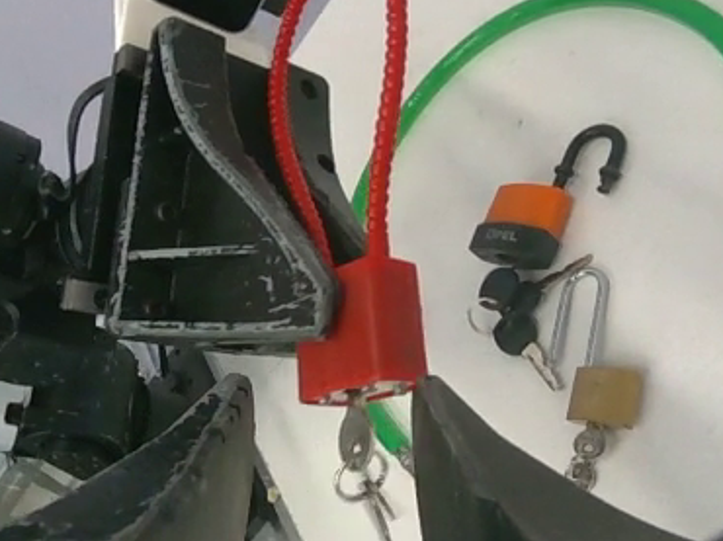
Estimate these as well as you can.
**Question:** Please indicate whether the robot's gripper is to the left or right of the orange padlock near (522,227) in the image.
**Answer:** Left

**Question:** Which way, left or right, should the orange padlock be dragged across the image to reach the rigid red lock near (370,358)?
**Answer:** Left

**Question:** Relative to where the rigid red lock is in the frame, is the orange padlock up or down?
**Answer:** Up

**Question:** If the rigid red lock is the reference, is the orange padlock farther from the camera or closer?
**Answer:** Farther

